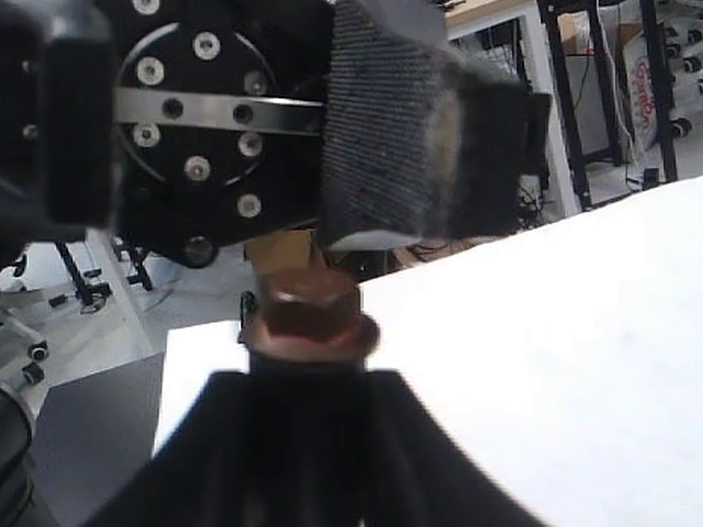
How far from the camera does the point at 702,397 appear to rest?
0.468 m

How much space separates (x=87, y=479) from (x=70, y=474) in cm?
2.1

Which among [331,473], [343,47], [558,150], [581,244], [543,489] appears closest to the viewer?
[331,473]

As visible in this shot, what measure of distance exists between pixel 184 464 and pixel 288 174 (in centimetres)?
9.7

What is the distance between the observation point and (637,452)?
44.4 centimetres

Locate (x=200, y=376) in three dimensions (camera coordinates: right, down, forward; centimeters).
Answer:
(-13.1, 9.8, 64.2)

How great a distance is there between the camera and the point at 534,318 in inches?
23.00

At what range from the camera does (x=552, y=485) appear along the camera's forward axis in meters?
0.440

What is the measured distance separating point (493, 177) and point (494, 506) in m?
0.048

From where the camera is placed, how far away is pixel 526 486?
0.444 metres

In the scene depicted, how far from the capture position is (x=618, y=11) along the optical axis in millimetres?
2114

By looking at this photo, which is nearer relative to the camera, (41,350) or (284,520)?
(284,520)

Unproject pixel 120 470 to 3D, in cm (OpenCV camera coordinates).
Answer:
(-17.5, 15.6, 56.3)

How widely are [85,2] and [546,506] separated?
1.275 feet

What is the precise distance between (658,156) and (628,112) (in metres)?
0.152

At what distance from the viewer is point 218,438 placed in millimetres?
94

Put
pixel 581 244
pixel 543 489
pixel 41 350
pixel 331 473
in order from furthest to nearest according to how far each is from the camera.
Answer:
pixel 41 350, pixel 581 244, pixel 543 489, pixel 331 473

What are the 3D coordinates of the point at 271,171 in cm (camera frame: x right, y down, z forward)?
(-1.9, -2.2, 17.2)

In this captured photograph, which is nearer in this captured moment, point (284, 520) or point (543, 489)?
point (284, 520)

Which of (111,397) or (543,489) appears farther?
(111,397)

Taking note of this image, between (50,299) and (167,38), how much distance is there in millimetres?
2693

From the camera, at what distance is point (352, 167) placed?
5.69 inches

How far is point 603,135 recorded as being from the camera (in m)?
2.241
